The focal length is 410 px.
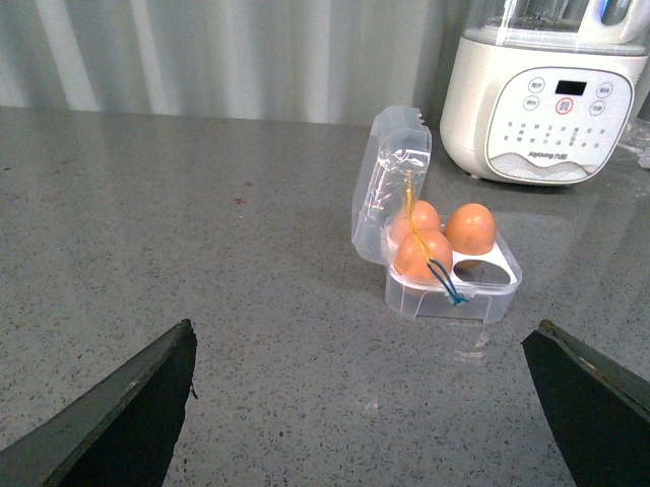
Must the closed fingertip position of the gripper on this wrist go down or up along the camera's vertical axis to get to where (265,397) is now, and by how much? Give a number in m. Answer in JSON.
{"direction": "down", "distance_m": 0.067}

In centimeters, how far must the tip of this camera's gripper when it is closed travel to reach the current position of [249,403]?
16.1

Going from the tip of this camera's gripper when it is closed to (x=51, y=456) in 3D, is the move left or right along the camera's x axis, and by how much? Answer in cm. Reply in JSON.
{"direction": "left", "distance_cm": 4.9}

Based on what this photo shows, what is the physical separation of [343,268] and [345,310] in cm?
5.7

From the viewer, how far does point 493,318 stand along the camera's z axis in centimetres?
30.5

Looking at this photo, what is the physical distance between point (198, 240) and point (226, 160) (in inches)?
8.57

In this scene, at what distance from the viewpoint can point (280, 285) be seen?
13.13 inches

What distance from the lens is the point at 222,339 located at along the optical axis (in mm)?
280

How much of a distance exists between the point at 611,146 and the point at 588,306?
251 millimetres

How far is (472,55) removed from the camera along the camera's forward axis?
0.492m

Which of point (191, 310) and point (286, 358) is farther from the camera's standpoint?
point (191, 310)

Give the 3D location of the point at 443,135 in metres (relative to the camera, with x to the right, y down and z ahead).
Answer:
(0.171, -0.164, 0.581)

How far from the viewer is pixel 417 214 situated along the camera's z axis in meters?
0.325

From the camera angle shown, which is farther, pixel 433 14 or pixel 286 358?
pixel 433 14

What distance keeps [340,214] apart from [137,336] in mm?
243

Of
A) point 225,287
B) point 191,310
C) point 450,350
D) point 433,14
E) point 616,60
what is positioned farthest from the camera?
point 433,14

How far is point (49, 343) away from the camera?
0.883ft

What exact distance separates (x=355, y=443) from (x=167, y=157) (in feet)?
1.591

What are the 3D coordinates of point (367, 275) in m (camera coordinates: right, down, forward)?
(0.037, 0.022, 0.351)

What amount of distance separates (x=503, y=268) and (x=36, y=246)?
0.408 metres

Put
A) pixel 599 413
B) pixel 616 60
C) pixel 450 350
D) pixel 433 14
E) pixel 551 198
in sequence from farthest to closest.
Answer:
pixel 433 14 > pixel 551 198 > pixel 616 60 > pixel 450 350 > pixel 599 413

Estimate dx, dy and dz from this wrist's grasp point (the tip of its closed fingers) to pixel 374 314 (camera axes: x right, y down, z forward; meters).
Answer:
(0.029, 0.028, 0.208)

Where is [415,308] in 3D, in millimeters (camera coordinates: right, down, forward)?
(68, 44, 304)

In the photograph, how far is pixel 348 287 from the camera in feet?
1.098

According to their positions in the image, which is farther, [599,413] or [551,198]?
[551,198]

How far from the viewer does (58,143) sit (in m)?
0.601

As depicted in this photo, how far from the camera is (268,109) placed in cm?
73.9
